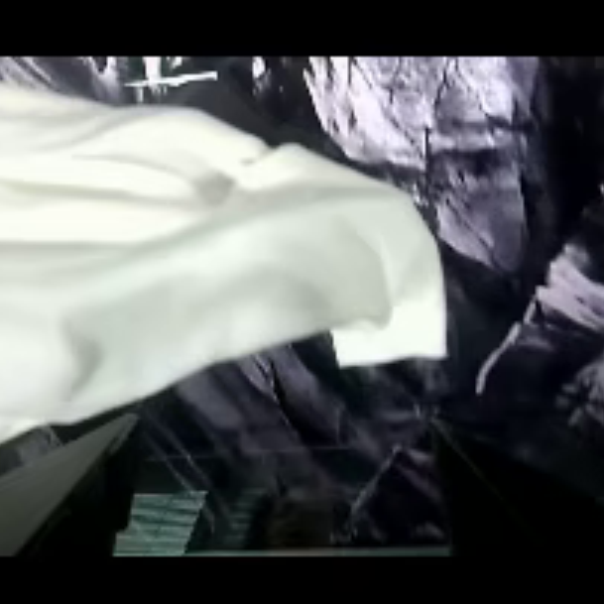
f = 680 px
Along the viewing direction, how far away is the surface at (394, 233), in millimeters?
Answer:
About 242 mm from the camera.
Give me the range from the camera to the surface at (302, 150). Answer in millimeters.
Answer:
Roughly 233 mm.
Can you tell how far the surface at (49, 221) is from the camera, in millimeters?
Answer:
The camera is 252 mm from the surface at (49, 221).
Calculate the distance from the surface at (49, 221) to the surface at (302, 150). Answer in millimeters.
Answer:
That's roughly 98 mm.
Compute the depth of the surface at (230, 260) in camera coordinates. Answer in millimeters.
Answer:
Its depth is about 249 mm.
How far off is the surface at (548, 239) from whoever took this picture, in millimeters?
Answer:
Close to 239 mm.
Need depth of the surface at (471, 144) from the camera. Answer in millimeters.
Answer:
That's 229 mm.
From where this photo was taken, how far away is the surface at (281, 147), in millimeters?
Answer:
Maybe 236 mm.
